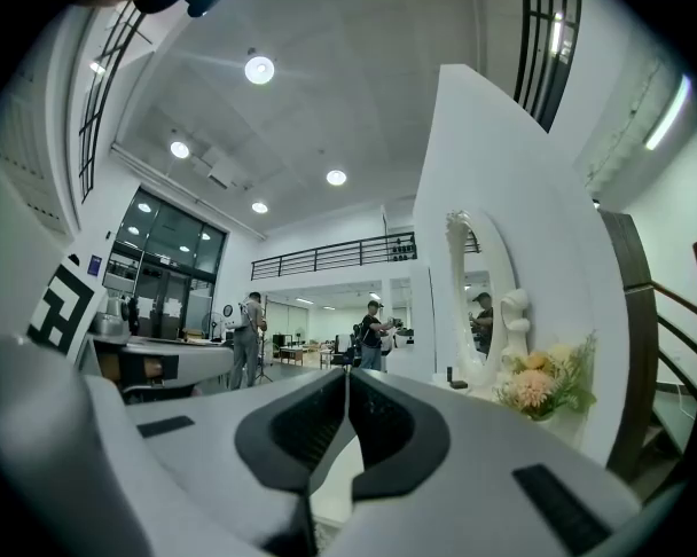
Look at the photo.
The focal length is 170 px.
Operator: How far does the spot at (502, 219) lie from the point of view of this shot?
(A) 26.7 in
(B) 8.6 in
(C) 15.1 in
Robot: C
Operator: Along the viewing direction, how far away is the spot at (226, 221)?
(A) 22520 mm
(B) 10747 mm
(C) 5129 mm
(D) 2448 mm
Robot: C
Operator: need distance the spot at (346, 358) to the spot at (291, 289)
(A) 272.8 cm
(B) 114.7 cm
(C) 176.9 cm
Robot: A
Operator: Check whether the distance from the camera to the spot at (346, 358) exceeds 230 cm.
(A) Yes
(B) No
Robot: A
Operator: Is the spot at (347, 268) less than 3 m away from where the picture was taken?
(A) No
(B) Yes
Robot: A
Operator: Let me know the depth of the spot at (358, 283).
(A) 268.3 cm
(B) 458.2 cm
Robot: B
